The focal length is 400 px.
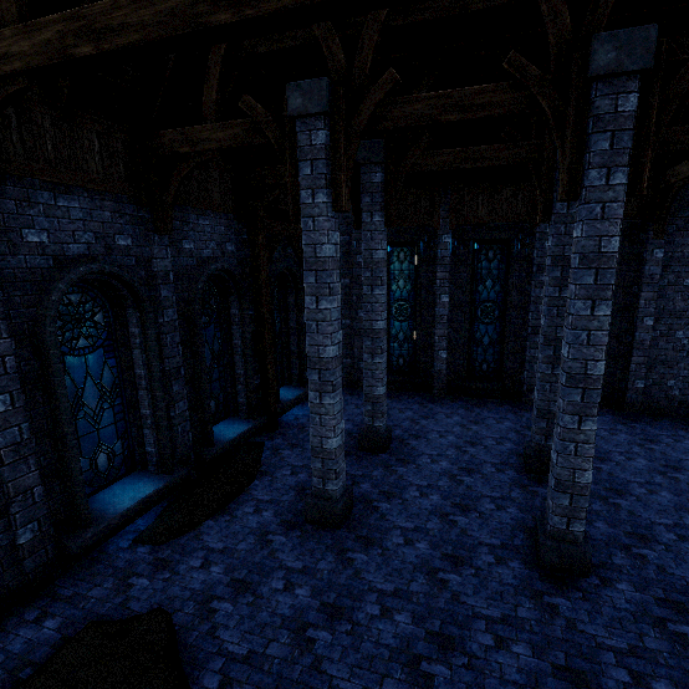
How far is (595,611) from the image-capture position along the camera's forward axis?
5206 mm

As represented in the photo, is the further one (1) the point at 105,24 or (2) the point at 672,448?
(2) the point at 672,448

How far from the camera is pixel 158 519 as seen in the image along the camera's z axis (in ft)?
24.6

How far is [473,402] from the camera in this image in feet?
44.1

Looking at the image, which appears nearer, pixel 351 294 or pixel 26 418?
pixel 26 418

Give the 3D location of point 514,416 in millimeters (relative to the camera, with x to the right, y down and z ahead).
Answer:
(5331, 2243, 12129)

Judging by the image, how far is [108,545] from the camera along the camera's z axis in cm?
702

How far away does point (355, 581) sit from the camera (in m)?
5.95

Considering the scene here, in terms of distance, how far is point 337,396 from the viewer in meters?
6.92

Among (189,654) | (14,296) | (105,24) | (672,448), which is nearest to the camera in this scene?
(105,24)

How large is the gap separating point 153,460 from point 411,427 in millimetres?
6731

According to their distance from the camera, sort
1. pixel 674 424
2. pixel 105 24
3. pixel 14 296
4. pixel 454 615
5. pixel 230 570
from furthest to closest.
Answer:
pixel 674 424 > pixel 230 570 > pixel 14 296 > pixel 454 615 > pixel 105 24

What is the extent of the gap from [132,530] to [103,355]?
324 centimetres

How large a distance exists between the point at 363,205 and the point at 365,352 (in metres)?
3.38

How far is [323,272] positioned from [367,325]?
10.8 ft

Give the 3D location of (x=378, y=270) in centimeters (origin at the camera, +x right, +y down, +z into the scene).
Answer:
(81, -169, 917)

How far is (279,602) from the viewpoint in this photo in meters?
5.64

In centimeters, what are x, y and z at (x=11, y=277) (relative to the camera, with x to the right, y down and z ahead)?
(-448, -89, 565)

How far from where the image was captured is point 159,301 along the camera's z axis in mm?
7928

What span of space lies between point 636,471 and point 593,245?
21.3ft

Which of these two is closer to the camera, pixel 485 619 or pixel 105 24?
pixel 105 24

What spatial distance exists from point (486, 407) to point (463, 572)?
7.66m

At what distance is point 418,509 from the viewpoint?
7642 mm
